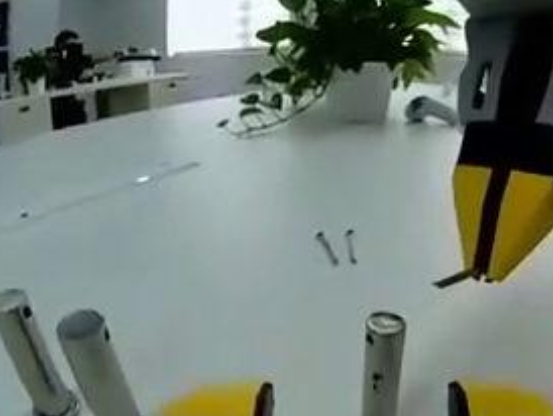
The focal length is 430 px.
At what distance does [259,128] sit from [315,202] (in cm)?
42.4

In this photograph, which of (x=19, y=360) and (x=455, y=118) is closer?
(x=19, y=360)

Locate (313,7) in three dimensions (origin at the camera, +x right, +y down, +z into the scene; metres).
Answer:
(0.065, -0.415, 0.816)

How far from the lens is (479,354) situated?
0.200m

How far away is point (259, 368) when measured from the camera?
208mm

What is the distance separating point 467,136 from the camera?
0.584ft

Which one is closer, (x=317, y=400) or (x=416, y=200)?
(x=317, y=400)

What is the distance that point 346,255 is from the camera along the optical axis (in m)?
0.320

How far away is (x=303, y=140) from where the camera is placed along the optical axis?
28.32 inches

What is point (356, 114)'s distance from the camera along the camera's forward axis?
848 mm

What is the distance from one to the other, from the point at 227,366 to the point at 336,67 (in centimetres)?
68.8

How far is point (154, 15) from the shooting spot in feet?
13.980

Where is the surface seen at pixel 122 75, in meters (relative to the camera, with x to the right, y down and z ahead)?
(-1.445, -1.173, 3.603)

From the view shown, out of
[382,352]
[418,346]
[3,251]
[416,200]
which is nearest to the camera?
[382,352]

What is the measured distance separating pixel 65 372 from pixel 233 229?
0.204m

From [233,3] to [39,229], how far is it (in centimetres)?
355.0

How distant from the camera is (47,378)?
163 millimetres

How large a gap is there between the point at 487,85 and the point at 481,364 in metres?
0.141

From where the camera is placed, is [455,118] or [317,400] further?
[455,118]

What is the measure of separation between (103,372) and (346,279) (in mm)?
185

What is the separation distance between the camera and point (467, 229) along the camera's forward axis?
0.553ft

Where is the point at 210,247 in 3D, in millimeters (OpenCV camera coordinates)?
(-53, 32, 343)

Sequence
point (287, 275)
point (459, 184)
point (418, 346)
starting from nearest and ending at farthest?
point (459, 184), point (418, 346), point (287, 275)
